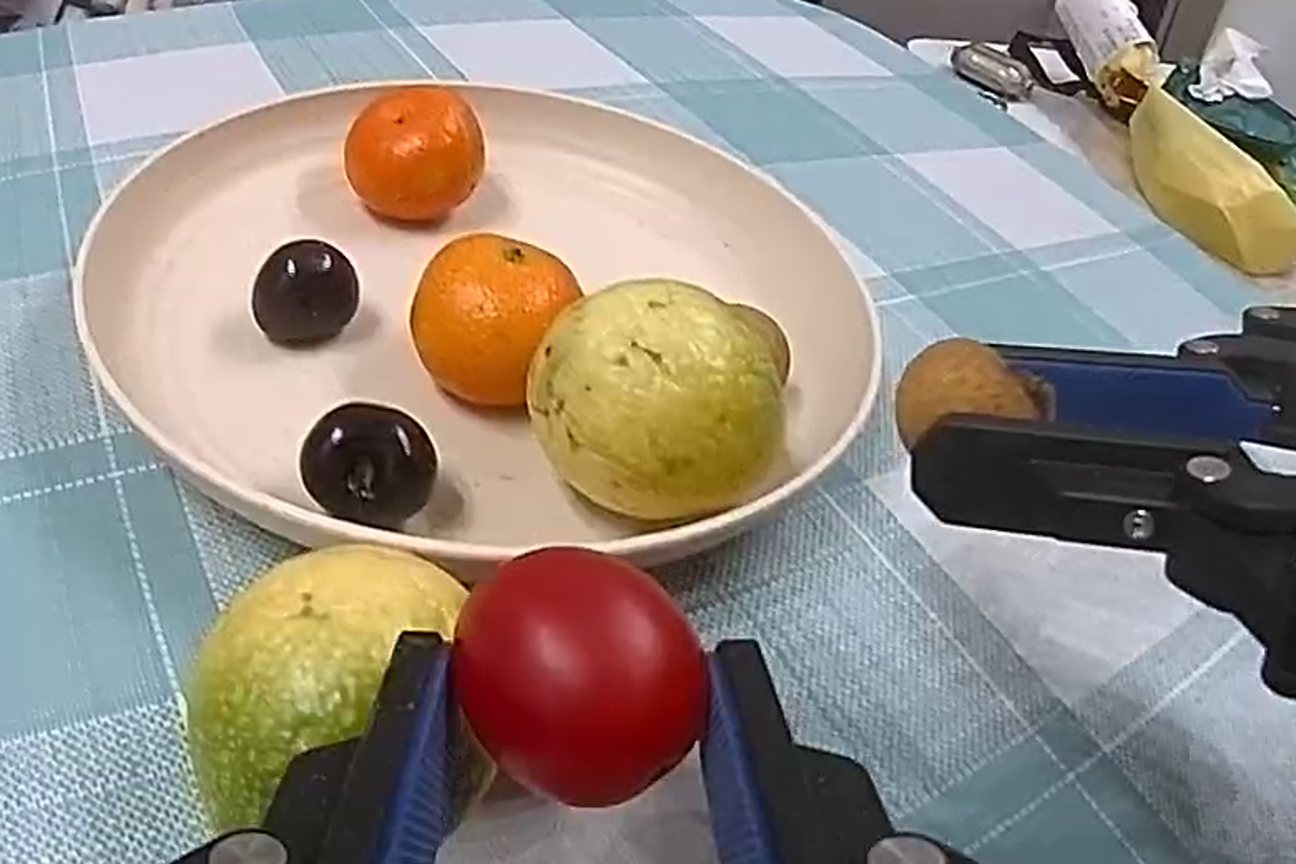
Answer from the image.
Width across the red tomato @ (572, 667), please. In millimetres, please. 27mm
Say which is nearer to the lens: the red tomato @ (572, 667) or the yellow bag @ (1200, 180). the red tomato
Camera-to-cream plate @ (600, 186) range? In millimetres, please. 313mm
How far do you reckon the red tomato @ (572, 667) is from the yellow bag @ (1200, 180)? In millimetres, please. 661mm
